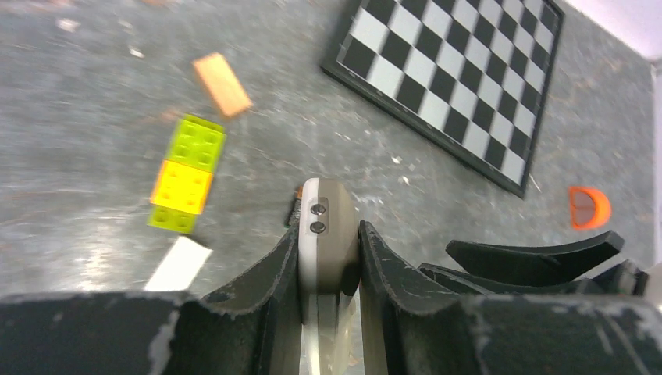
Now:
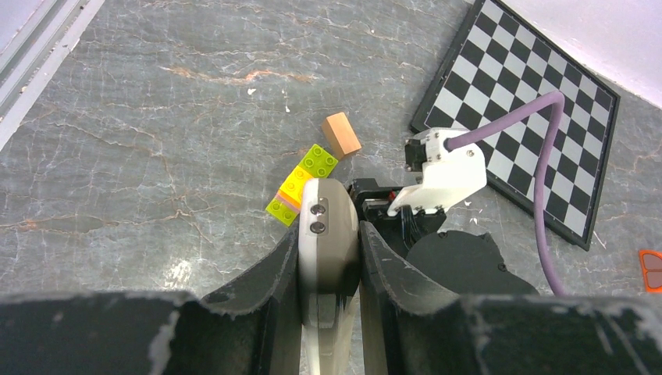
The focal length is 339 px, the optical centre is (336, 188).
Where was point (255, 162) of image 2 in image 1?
[93, 138]
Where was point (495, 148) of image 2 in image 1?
[428, 89]
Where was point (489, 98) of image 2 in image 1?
[421, 22]
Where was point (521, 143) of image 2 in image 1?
[458, 80]
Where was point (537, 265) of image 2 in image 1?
[472, 220]
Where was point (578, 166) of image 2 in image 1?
[519, 102]
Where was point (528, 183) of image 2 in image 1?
[464, 128]
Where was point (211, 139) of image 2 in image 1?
[6, 109]
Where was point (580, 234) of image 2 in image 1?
[516, 182]
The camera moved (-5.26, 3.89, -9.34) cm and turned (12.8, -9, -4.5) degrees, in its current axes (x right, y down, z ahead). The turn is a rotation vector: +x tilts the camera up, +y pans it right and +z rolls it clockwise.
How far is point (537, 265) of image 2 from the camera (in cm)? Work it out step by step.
In image 1: (472, 220)
Lens distortion: small
Without the rotation = (472, 220) rotated by (-12.8, 9, 4.5) degrees = (542, 320)
Parallax in y = 320 - 265 = 55 px
Pixels from centre = 320 - 188 = 132 px
Depth = (focal length * move down - pixels from centre * move ahead) / parallax = (339 * 3.89 - 132 * (-9.34)) / 55 = (1318.71 - (-1232.88)) / 55 = 2551.59 / 55 = 46.4 cm
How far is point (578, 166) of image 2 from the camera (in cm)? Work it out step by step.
In image 1: (519, 102)
Lens distortion: small
Without the rotation = (519, 102) rotated by (-12.8, 9, 4.5) degrees = (592, 193)
Parallax in y = 193 - 166 = 27 px
Pixels from centre = 193 - 188 = 5 px
Depth = (focal length * move down - pixels from centre * move ahead) / parallax = (339 * 3.89 - 5 * (-9.34)) / 27 = (1318.71 - (-46.7)) / 27 = 1365.41 / 27 = 50.6 cm
